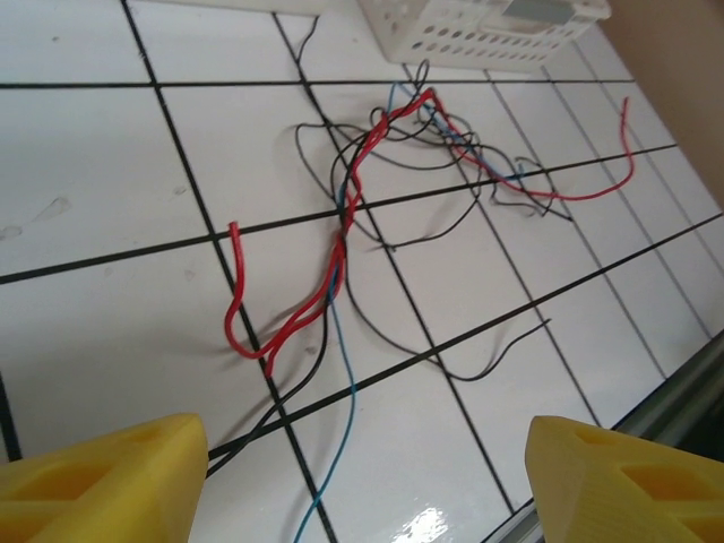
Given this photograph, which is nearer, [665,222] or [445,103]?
[445,103]

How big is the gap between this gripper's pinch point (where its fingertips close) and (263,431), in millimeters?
126

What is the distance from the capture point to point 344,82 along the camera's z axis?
32.5 centimetres

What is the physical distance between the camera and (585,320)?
1.111 ft

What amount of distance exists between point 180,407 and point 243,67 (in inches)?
8.43

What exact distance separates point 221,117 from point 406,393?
0.19 metres

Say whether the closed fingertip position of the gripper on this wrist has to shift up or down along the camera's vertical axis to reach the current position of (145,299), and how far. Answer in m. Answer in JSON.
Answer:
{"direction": "up", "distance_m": 0.023}

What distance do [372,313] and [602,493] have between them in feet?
0.63

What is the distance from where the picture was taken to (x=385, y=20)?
34.6 cm

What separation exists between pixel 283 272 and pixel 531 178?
0.815 feet

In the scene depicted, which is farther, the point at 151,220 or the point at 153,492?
the point at 151,220

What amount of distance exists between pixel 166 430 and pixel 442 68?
0.39 metres

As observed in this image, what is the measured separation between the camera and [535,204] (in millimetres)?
370

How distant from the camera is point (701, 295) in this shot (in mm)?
433

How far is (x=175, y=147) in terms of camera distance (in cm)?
24.3

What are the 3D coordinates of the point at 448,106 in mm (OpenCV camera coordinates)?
(73, -138, 369)

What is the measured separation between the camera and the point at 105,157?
0.22 meters

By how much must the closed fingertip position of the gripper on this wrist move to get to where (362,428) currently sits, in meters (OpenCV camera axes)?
(0.000, 0.044, 0.134)

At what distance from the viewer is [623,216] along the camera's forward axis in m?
0.43

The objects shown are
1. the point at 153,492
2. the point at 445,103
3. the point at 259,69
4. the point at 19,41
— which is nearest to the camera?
the point at 153,492

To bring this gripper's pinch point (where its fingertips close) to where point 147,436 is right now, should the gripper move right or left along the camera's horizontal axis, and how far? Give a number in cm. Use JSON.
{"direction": "left", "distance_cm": 4.0}

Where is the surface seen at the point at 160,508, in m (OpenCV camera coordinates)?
(-0.034, 0.040, 0.075)

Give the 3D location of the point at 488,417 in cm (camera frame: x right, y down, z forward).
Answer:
(7.6, 8.5, 26.4)

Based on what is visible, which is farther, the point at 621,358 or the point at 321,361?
the point at 621,358

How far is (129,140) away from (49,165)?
0.04 m

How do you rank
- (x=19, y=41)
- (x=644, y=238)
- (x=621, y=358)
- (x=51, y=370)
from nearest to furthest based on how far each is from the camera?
(x=51, y=370), (x=19, y=41), (x=621, y=358), (x=644, y=238)

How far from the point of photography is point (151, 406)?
0.621ft
